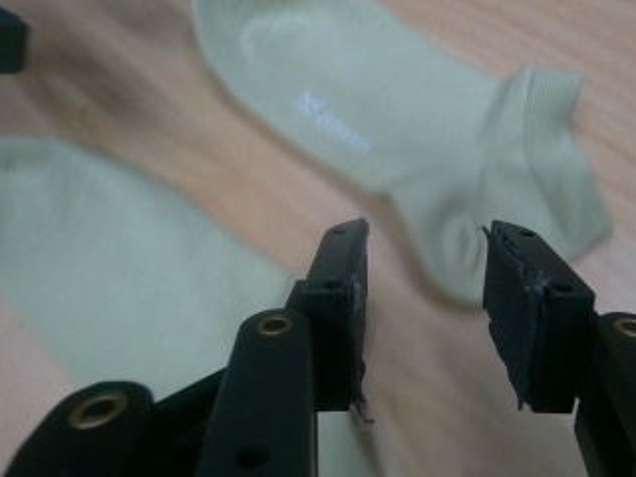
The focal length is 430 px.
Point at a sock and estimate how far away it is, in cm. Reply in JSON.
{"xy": [132, 283], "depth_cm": 15.6}
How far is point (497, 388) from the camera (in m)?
0.140
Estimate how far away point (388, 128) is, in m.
0.180
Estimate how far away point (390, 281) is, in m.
0.156
